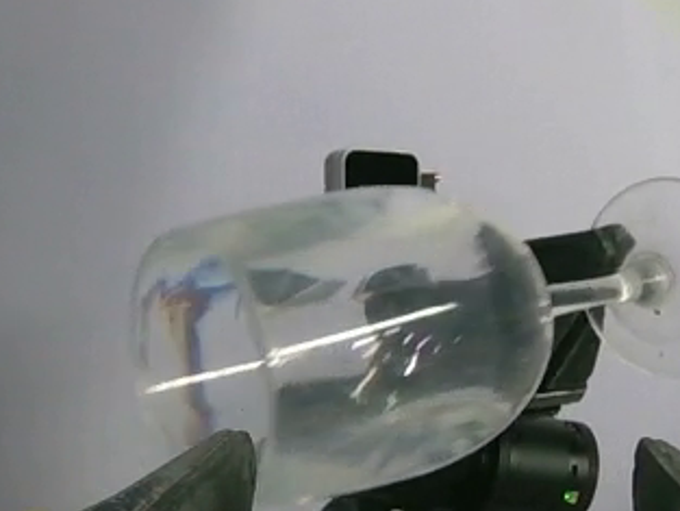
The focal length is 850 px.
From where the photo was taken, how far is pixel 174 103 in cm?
83.5

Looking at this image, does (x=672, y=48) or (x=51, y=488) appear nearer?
(x=672, y=48)

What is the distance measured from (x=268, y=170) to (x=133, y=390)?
25.2 centimetres

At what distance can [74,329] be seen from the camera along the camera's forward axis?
86.2 centimetres

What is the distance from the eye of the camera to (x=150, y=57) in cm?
83.6

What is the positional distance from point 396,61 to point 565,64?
15.7 cm

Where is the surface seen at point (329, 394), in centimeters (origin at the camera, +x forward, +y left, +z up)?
(18.5, 0.2, -3.0)

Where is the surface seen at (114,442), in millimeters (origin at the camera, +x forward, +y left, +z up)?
(861, 222, -186)

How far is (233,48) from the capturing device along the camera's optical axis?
826 millimetres

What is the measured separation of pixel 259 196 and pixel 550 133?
280mm

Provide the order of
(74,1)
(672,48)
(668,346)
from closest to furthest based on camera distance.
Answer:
(668,346) → (672,48) → (74,1)

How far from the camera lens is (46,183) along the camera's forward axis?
85.9 centimetres

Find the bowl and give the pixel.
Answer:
[344, 342]

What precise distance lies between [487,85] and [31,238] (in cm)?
45.9

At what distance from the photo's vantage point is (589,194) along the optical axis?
79.4cm

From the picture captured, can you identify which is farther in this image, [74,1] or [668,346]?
[74,1]

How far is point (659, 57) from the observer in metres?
0.783

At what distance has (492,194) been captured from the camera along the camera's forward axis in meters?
0.804
